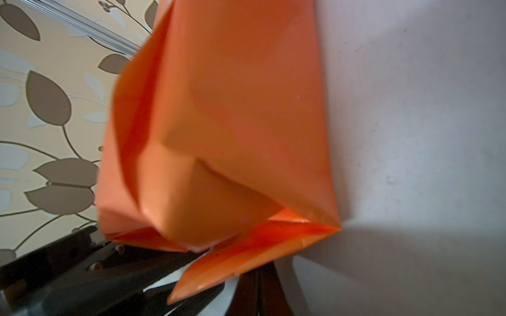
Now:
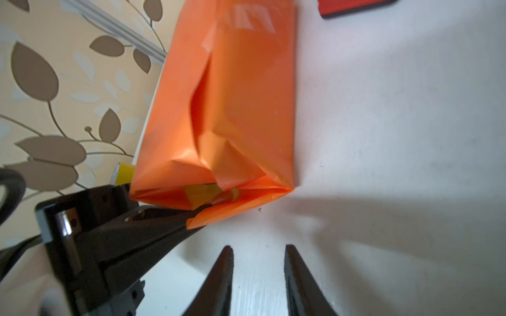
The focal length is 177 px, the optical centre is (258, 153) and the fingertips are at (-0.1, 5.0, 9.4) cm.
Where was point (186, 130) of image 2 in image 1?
[111, 148]
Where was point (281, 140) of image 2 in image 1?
[311, 142]
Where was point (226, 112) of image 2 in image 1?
[196, 98]
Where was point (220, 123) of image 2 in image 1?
[182, 124]
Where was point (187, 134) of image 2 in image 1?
[112, 158]
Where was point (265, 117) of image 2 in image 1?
[281, 103]
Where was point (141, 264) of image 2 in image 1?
out of view
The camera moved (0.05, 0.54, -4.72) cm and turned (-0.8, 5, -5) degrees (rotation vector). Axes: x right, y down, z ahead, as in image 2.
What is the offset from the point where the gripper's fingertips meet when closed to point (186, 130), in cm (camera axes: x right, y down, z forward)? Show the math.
In image 1: (111, 148)
Lens distortion: small
Corrected for the turn = (111, 148) rotated by (0.8, -5, 5) degrees = (84, 130)
Shift in x = 84 - 186 = -102 px
Pixels from centre = 84 - 258 = -174 px
Depth = (focal length · move right - pixels from centre · move ahead) / shift = (177 · 0.05 - (-174) · (-4.72)) / (-102) = (8.85 - 821.28) / (-102) = -812.43 / (-102) = 8.0 cm
Right of the camera = (x - centre x) · depth / focal length = (186 - 258) · 8.0 / 177 = -3.3 cm
Down from the camera = (y - centre y) · depth / focal length = (130 - 153) · 8.0 / 177 = -1.0 cm
From the fingertips = (right, down, depth) - fingertips = (-3.3, -1.0, 8.0) - (-0.1, 5.0, 9.4) = (-3.2, -6.0, -1.4) cm
Between the fingers? no
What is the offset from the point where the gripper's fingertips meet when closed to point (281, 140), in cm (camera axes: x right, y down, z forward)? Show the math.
In image 1: (311, 142)
Lens distortion: small
Corrected for the turn = (311, 142) rotated by (0.8, -5, 5) degrees = (295, 144)
Shift in x = 295 - 281 = 14 px
Pixels from centre = 295 - 258 = 37 px
Depth = (focal length · move right - pixels from centre · move ahead) / shift = (177 · 0.05 - 37 · (-4.72)) / 14 = (8.85 - (-174.64)) / 14 = 183.49 / 14 = 13.1 cm
Right of the camera = (x - centre x) · depth / focal length = (281 - 258) · 13.1 / 177 = 1.7 cm
Down from the camera = (y - centre y) · depth / focal length = (140 - 153) · 13.1 / 177 = -1.0 cm
From the fingertips = (right, down, depth) - fingertips = (1.7, -1.0, 13.1) - (-0.1, 5.0, 9.4) = (1.8, -6.0, 3.7) cm
Between the fingers? no
